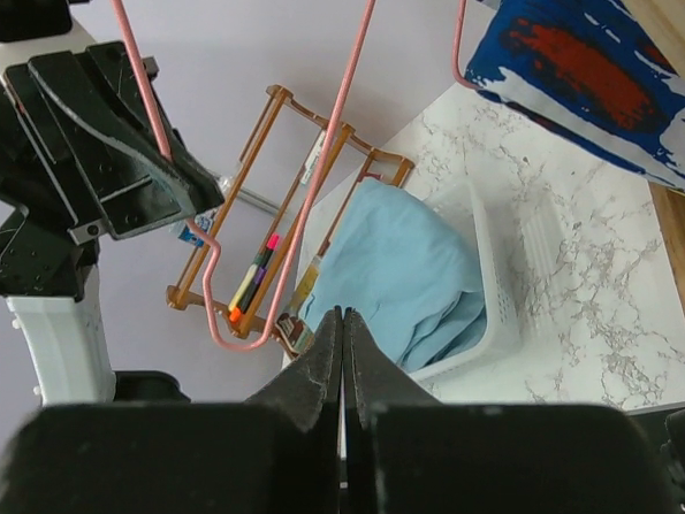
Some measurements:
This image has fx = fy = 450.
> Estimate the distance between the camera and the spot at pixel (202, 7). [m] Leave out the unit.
0.849
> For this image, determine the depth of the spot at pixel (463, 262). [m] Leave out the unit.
0.563
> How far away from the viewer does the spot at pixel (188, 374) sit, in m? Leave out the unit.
0.991
